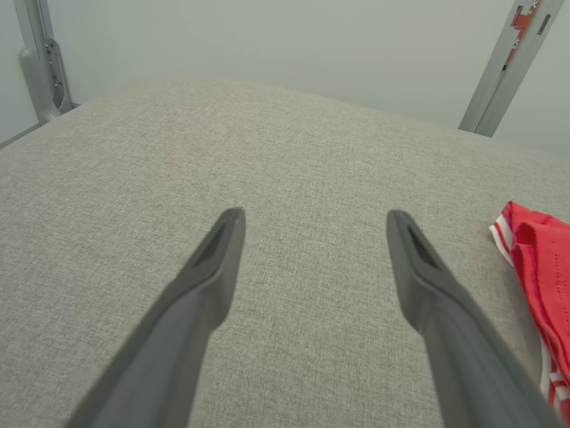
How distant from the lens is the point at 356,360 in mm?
190

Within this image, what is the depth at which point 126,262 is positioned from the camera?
221mm

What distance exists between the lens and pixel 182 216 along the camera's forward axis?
25.2 centimetres

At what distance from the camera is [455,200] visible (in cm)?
30.0

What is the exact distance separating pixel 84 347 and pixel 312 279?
12.7 centimetres

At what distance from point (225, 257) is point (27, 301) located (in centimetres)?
17.3

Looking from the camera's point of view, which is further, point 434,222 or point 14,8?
point 14,8

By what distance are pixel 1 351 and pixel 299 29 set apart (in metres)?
0.709

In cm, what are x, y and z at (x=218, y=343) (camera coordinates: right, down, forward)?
(-3.5, 6.8, 19.1)

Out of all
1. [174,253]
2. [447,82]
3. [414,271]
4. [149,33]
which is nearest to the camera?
[414,271]

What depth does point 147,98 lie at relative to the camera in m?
0.401

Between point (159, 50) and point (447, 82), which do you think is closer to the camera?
point (447, 82)

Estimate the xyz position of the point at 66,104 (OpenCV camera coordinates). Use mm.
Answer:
(-569, -288, 936)

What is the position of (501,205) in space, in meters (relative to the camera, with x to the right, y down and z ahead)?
(0.191, -0.008, 0.302)

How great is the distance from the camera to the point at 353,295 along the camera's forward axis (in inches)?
8.56

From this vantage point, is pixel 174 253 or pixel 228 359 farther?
pixel 174 253

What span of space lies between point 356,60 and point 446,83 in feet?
0.623

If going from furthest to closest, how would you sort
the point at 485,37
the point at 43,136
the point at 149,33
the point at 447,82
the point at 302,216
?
the point at 149,33, the point at 447,82, the point at 485,37, the point at 43,136, the point at 302,216

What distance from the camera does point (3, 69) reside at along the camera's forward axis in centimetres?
72.3

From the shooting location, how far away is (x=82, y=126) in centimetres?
34.5

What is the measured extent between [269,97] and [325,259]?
0.272m

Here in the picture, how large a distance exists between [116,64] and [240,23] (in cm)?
34.4

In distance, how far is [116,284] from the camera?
21.0cm
